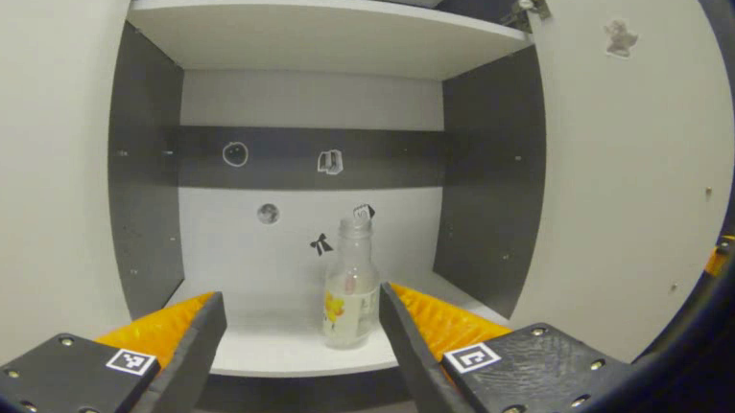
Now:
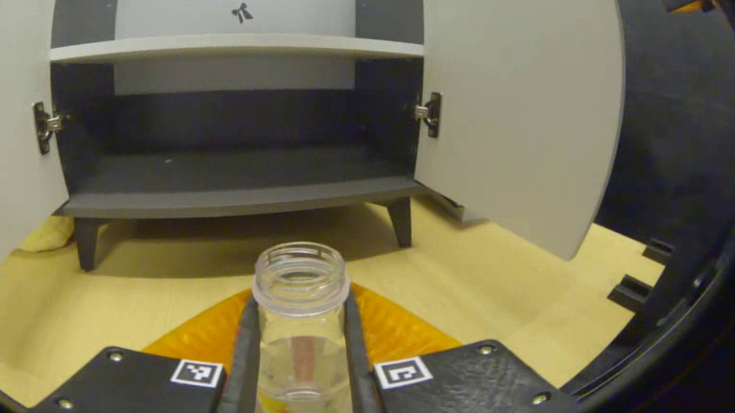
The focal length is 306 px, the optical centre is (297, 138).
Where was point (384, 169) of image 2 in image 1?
hidden
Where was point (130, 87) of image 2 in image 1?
hidden
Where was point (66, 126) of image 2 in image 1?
hidden
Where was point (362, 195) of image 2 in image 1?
hidden
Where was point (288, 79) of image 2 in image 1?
hidden
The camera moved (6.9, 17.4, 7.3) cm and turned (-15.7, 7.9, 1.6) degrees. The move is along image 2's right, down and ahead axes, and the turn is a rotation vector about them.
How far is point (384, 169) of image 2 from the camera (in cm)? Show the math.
Same point in image 1: hidden, so can't triangulate
Depth by eye ≈ 45.5 cm
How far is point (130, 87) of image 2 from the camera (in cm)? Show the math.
Same point in image 1: hidden, so can't triangulate
Depth by eye ≈ 54.3 cm
